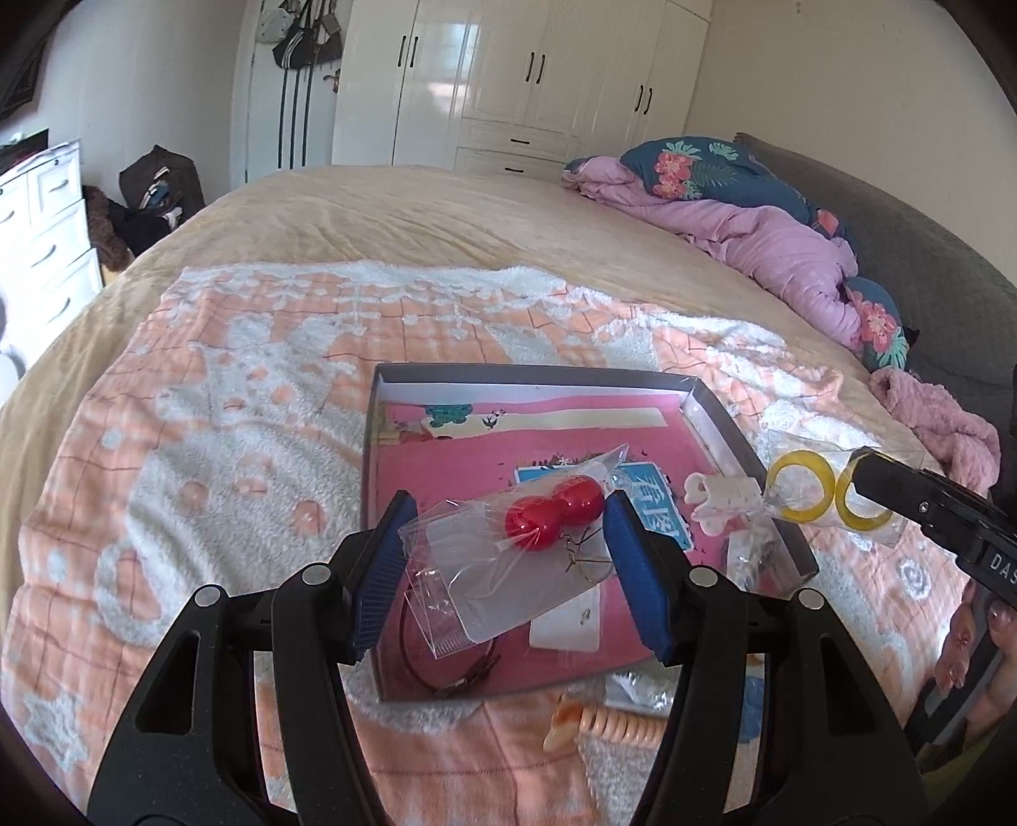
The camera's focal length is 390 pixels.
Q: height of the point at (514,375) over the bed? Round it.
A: 0.03 m
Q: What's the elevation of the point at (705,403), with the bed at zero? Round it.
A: 0.03 m
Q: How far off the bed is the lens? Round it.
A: 0.21 m
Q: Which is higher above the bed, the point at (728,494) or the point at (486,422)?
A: the point at (728,494)
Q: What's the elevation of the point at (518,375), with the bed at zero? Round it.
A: 0.03 m
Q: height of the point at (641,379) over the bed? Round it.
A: 0.03 m
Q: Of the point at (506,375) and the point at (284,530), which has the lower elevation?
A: the point at (284,530)
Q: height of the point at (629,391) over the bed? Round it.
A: 0.02 m
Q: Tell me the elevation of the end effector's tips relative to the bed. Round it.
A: 0.10 m
